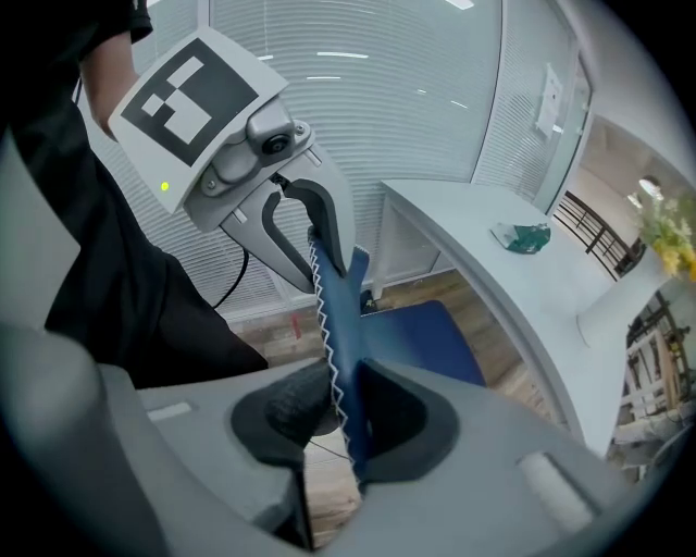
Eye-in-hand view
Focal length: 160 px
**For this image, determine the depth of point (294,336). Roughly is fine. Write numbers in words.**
thirty-eight inches

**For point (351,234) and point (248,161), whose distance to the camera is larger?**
point (351,234)

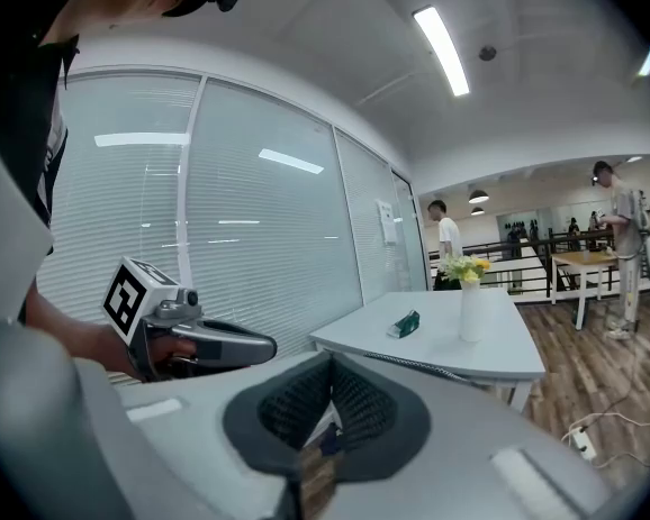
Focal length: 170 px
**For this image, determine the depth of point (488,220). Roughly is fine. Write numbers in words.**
one hundred fifty-eight inches

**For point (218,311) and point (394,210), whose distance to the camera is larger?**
point (394,210)

